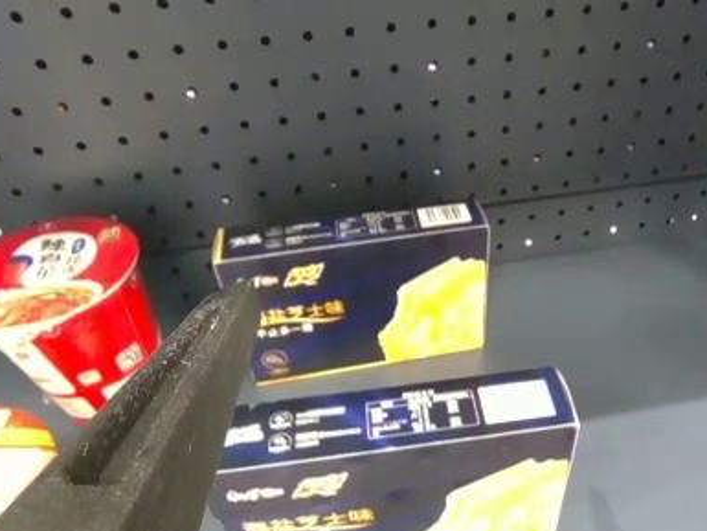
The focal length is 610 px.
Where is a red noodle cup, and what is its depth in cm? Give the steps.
Location: (46, 293)
Edge pixels: (15, 362), (125, 226)
Span in pixels = sqrt((125 - 15)^2 + (362 - 226)^2) = 175 px
True span ≈ 9.4 cm
Distance from the camera = focal length * true span / span in pixels = 610 * 9.4 / 175 = 32.8 cm
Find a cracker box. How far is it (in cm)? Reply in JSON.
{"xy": [381, 476], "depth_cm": 25.5}
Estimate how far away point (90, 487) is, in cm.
7.2
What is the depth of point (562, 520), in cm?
33.7
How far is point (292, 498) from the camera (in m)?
0.254
